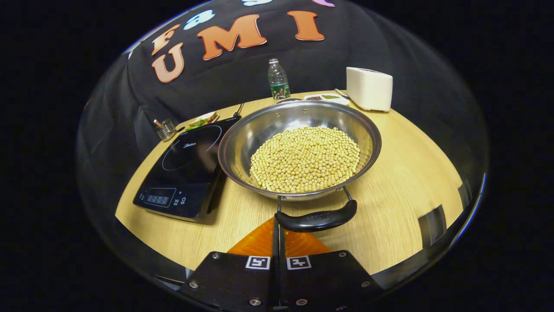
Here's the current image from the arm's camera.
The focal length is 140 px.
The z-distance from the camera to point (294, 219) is 9.8 centimeters.
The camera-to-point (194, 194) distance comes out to 16.1 centimeters.
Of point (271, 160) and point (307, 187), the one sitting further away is point (271, 160).
